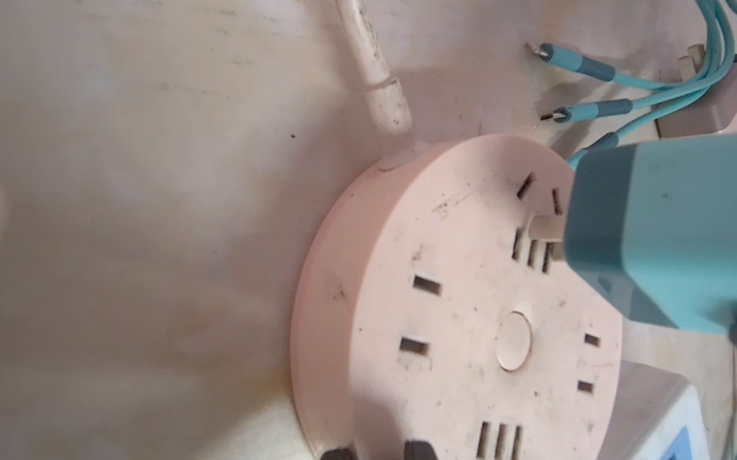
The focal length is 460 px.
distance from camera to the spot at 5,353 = 3.4 inches
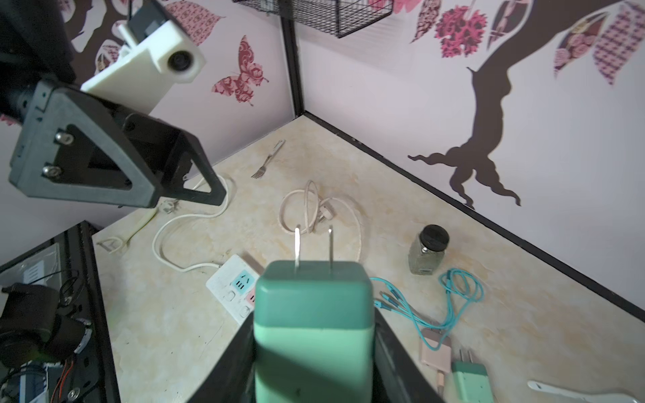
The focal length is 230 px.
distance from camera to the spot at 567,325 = 14.7 inches
